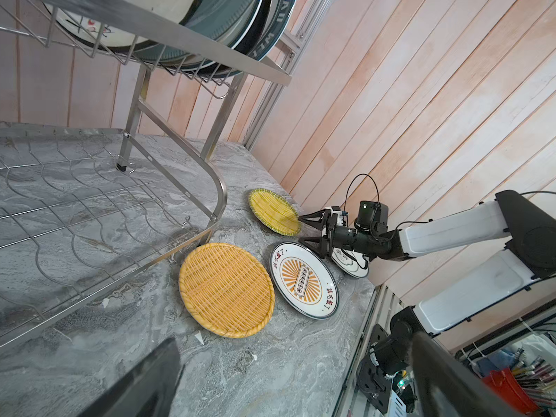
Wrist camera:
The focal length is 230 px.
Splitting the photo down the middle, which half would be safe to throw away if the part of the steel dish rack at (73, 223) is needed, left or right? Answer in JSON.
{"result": "right"}
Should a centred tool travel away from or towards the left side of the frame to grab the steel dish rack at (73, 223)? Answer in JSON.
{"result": "towards"}
